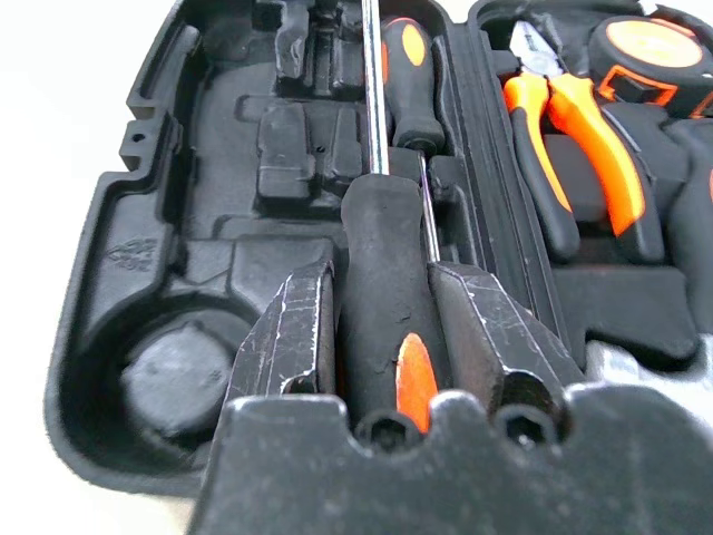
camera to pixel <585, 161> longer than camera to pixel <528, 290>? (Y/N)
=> Y
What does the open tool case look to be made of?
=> It looks like molded plastic.
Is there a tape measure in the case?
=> Yes, there's a tape measure in the top right of the case.
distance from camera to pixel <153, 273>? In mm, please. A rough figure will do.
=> Estimated at 144 mm.
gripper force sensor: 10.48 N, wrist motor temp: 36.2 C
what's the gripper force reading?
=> 10.48 N
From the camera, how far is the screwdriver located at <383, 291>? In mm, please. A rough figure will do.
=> Its depth is about 93 mm.
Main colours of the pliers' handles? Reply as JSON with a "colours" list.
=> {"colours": ["orange", "black"]}
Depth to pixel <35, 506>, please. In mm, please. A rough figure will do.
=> Maybe 124 mm.
